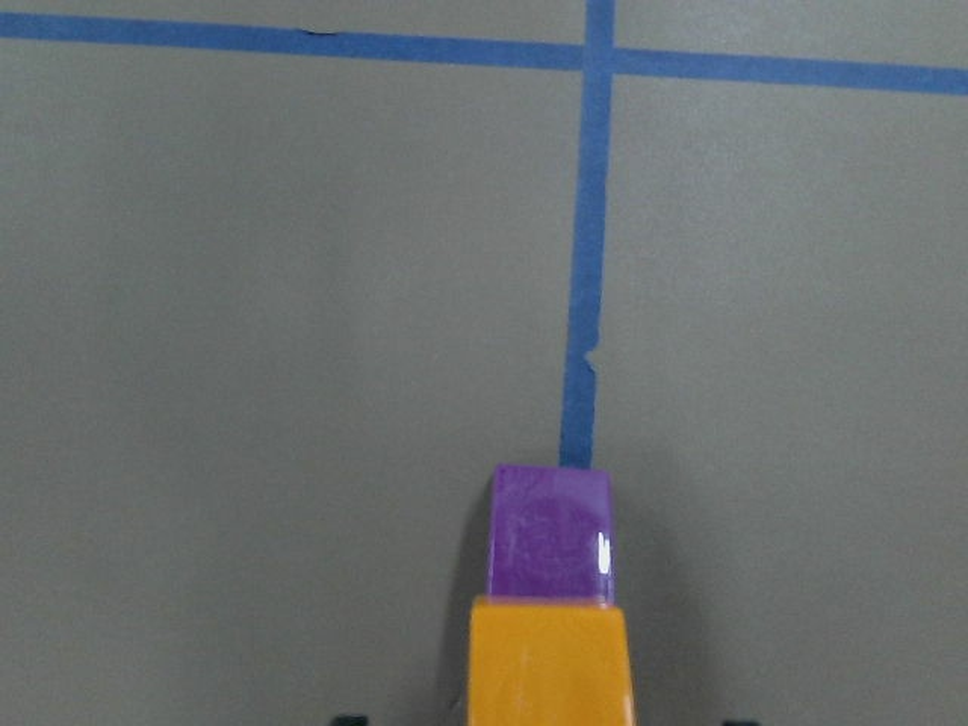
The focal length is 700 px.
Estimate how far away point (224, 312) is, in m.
0.217
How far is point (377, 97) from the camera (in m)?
0.233
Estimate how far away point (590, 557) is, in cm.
17.2
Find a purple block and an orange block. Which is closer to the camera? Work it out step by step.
Purple block: at (549, 513), depth ≈ 18.0 cm
Orange block: at (549, 664), depth ≈ 14.7 cm
Compare the depths: 14.7 < 18.0
Closer to the camera: orange block
